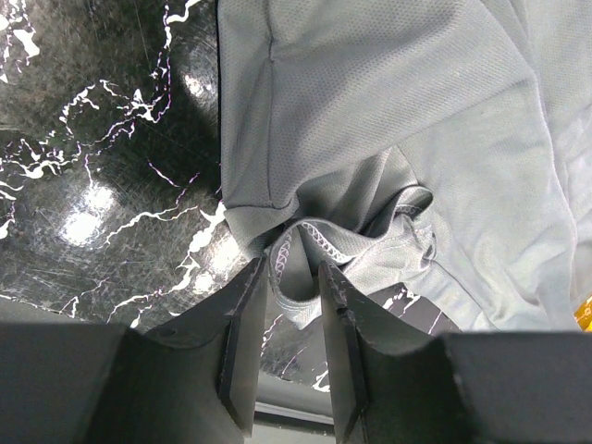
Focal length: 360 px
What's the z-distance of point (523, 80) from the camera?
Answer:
It's about 6.4 inches away.
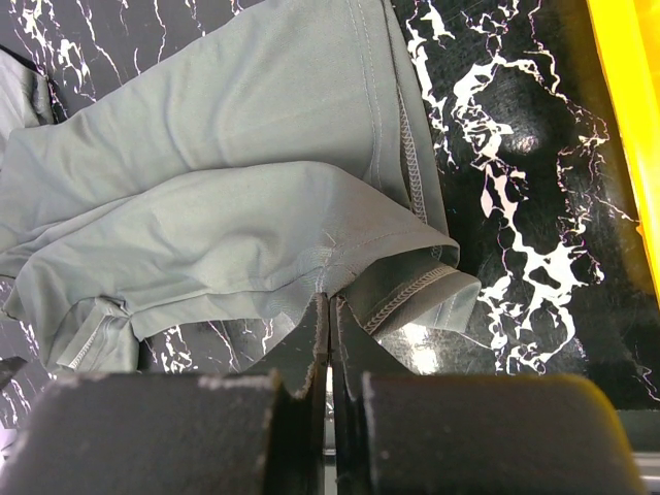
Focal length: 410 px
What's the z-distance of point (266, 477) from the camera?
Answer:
It's about 1.4 inches away.
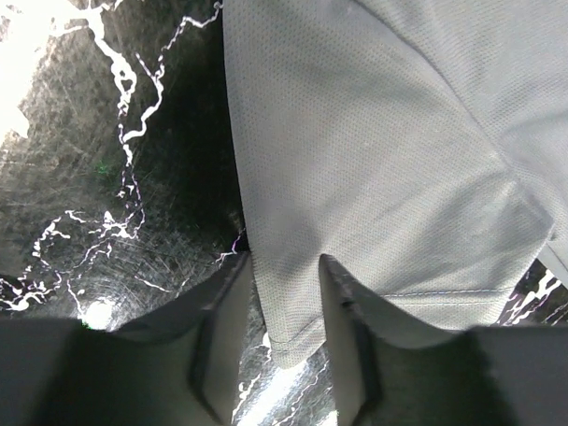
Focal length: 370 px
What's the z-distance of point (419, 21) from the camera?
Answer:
It's about 5.0 inches away.
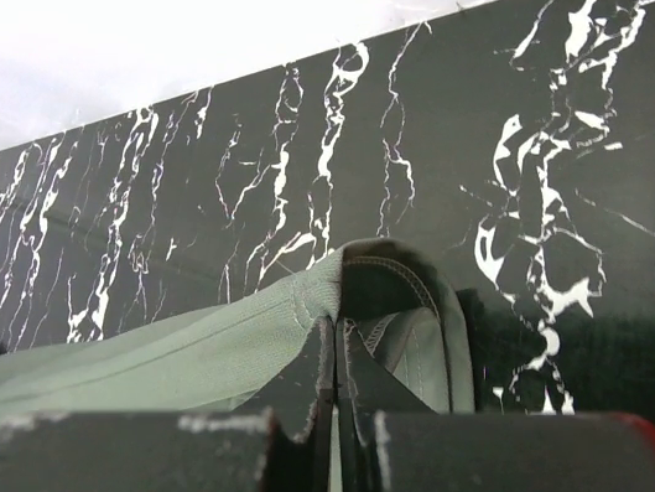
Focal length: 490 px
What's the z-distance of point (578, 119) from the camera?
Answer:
It's about 8.0 inches away.
